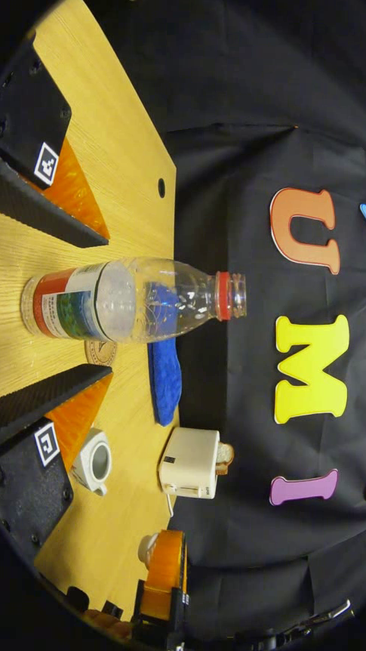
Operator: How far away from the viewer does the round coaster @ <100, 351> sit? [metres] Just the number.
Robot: 0.319
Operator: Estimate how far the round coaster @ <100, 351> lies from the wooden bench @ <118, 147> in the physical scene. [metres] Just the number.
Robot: 0.325
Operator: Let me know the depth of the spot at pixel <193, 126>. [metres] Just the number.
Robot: 0.575
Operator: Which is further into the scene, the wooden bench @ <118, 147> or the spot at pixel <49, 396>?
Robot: wooden bench @ <118, 147>
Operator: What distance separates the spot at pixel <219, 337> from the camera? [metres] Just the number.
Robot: 0.694
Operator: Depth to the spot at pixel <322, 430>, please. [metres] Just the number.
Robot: 0.629
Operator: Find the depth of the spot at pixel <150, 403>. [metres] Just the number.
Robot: 0.524
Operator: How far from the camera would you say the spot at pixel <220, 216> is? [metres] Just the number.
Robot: 0.651
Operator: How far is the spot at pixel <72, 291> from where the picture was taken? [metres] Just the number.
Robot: 0.145
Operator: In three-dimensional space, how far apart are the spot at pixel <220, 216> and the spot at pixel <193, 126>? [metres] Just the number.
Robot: 0.339
